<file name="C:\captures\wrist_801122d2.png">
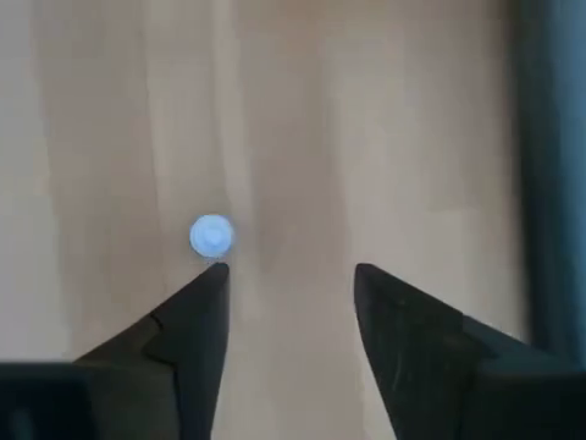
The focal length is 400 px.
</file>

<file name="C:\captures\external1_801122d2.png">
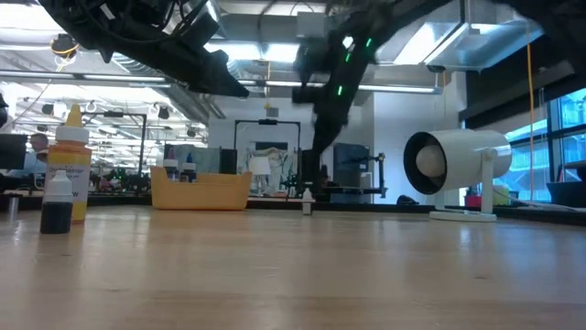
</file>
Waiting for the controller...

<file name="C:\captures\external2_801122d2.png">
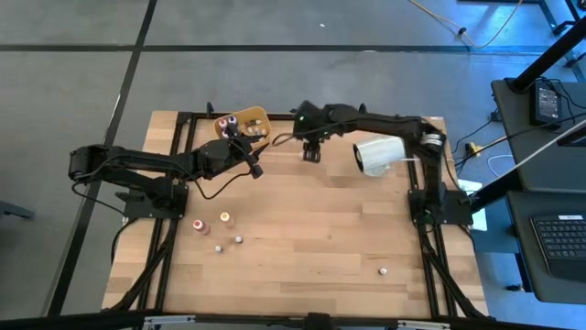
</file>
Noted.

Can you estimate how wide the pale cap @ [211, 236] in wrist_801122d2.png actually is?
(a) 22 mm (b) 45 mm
(a)
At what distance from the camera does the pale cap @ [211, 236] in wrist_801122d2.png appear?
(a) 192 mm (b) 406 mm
(a)
